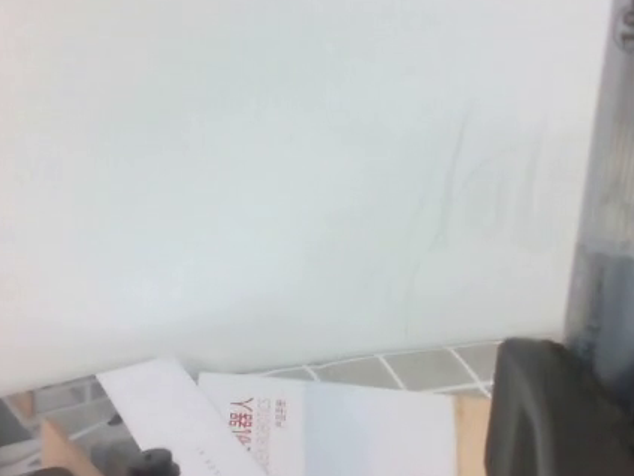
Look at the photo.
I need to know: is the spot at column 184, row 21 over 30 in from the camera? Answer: No.
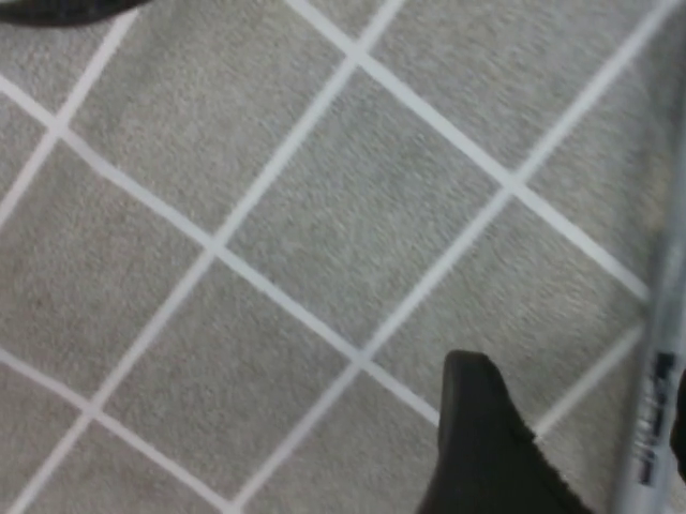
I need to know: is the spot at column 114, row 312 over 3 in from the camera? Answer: Yes.
